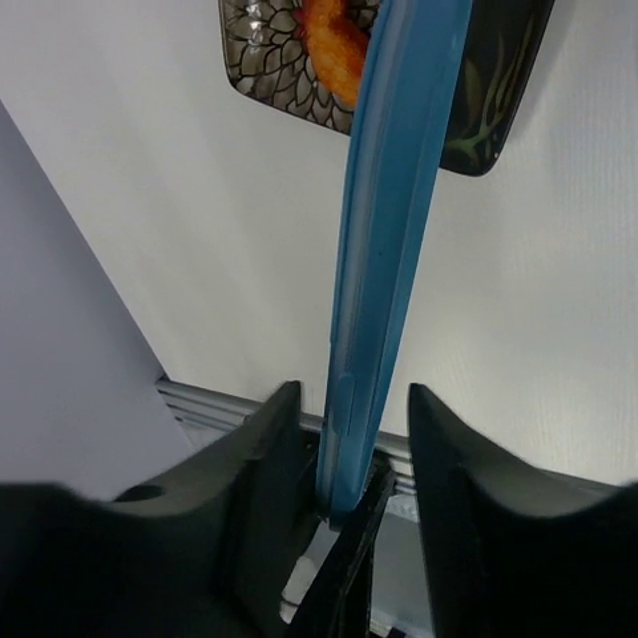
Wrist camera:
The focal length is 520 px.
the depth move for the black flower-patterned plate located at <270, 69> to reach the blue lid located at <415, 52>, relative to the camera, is closer
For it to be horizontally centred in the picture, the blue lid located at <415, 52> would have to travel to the left.
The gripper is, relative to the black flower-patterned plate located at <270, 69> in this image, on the right.
